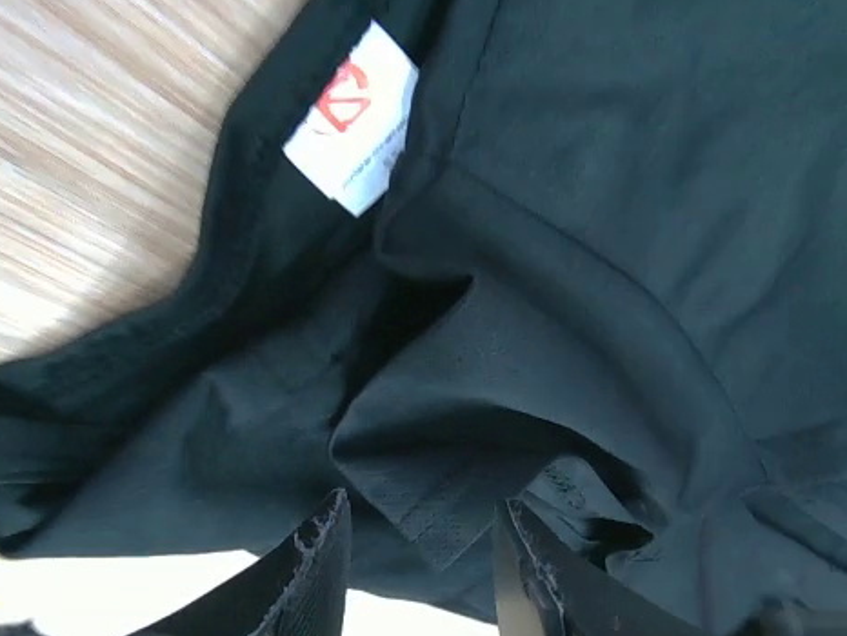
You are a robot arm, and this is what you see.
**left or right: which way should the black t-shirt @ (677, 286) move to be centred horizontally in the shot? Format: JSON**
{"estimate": "left"}

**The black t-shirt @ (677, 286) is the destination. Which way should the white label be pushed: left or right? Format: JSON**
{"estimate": "right"}

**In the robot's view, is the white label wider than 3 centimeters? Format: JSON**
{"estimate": false}

